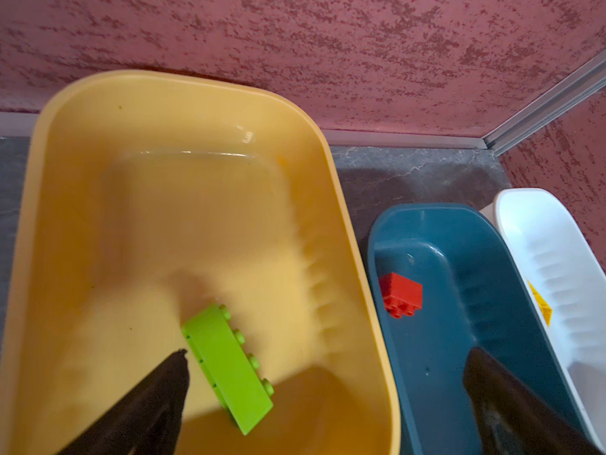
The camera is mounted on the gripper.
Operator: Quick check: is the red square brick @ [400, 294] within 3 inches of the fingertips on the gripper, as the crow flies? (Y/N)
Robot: N
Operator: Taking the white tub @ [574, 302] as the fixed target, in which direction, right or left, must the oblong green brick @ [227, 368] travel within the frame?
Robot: Right
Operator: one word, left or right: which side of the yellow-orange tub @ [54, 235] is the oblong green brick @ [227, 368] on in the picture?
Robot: Right
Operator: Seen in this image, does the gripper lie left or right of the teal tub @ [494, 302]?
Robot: Left
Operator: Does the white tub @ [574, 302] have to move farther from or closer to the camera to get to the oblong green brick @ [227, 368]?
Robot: Closer
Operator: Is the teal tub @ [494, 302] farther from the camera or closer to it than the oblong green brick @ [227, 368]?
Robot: Farther
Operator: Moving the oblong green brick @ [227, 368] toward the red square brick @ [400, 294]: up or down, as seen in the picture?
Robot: Up
